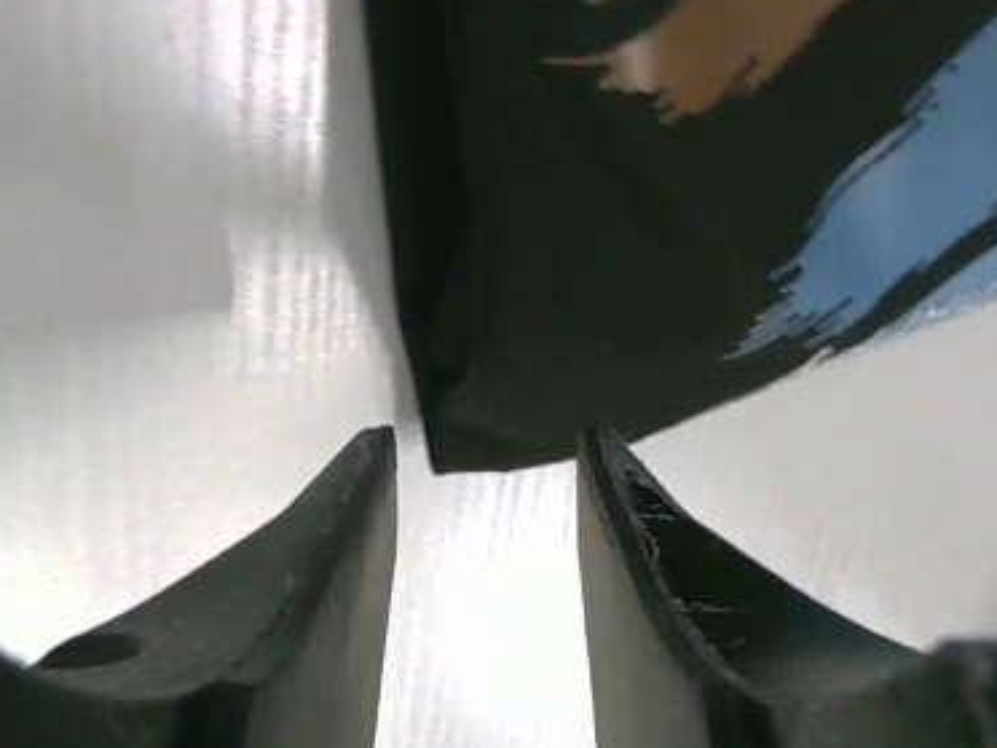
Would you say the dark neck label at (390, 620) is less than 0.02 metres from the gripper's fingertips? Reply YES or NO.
I don't see a dark neck label.
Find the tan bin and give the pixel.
I can't find the tan bin in this picture.
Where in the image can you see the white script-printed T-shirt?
I can't tell, because I don't see any white script-printed T-shirt.
